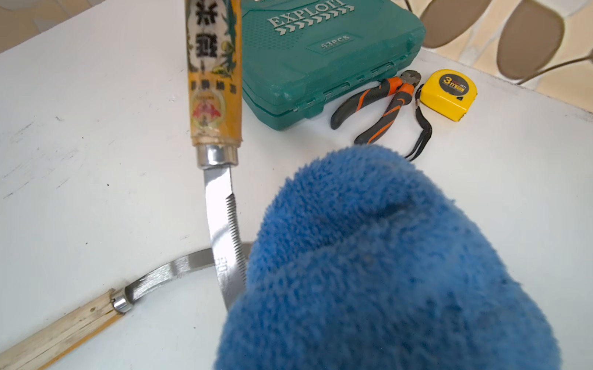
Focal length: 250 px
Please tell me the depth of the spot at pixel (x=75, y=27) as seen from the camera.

roughly 37.0 centimetres

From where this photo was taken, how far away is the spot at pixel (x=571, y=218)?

roughly 26.9 centimetres

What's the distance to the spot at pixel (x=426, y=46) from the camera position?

roughly 41.6 centimetres

